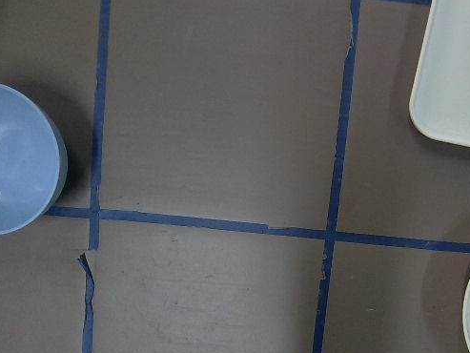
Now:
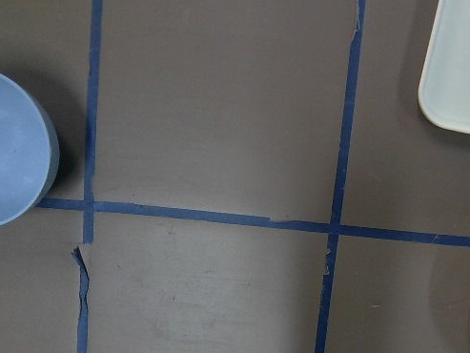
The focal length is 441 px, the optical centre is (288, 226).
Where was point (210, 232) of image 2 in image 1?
[211, 238]
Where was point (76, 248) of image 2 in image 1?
[82, 254]
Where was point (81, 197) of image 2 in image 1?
[87, 206]
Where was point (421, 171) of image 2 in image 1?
[413, 180]
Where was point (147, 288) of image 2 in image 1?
[150, 293]
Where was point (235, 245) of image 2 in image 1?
[235, 251]
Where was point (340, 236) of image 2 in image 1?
[336, 242]
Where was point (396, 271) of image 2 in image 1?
[389, 276]
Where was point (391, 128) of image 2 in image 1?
[384, 139]
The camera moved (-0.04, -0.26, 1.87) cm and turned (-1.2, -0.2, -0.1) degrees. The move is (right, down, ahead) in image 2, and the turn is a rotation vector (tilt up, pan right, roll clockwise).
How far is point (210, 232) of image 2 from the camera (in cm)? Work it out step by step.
In image 1: (211, 238)
Lens distortion: small
Without the rotation = (211, 238) rotated by (1.2, 0.2, 0.1) degrees = (213, 229)
Shift in x = 213 − 210 = 3 px, too small to triangulate
Estimated depth ≈ 43.3 cm
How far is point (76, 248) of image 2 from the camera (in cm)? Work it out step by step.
In image 1: (82, 254)
Lens distortion: small
Without the rotation = (82, 254) rotated by (1.2, 0.2, 0.1) degrees = (84, 244)
Shift in x = 84 − 76 = 8 px, too small to triangulate
Estimated depth ≈ 43.4 cm
